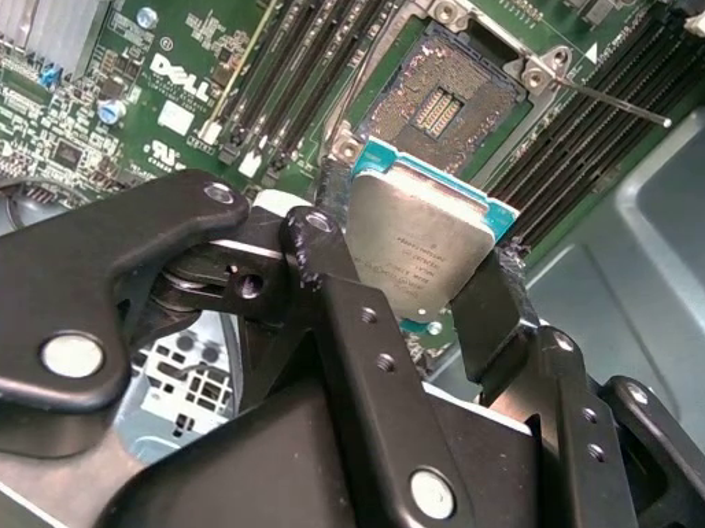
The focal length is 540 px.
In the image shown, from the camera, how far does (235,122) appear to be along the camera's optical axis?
239 mm

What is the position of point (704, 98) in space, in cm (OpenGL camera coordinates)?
(15.2, 7.2, -22.6)

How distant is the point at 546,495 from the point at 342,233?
0.060m

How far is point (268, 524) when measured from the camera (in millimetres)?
58

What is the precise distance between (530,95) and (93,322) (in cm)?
21.0

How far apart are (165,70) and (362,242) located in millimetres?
143

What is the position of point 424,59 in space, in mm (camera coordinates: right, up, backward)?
(30, 84, -222)

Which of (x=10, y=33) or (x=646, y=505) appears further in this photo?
(x=10, y=33)

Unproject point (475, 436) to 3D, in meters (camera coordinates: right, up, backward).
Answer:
(0.019, -0.027, -0.083)

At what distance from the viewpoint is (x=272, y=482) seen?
6.2 centimetres

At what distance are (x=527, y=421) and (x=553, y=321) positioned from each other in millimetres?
162

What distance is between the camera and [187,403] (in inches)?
9.69

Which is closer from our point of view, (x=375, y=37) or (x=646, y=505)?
(x=646, y=505)

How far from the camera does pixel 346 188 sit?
0.131 metres

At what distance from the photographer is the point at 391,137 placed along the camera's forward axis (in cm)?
24.1

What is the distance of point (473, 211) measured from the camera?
0.463ft

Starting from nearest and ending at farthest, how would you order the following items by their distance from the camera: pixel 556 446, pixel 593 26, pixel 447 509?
pixel 447 509, pixel 556 446, pixel 593 26

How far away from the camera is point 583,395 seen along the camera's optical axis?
0.320 feet

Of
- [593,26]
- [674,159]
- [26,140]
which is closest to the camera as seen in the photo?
[593,26]

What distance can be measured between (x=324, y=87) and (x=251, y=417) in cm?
18.8

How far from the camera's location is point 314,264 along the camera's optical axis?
0.098 metres

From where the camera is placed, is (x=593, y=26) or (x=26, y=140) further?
(x=26, y=140)

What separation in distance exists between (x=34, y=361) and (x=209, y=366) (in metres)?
0.267
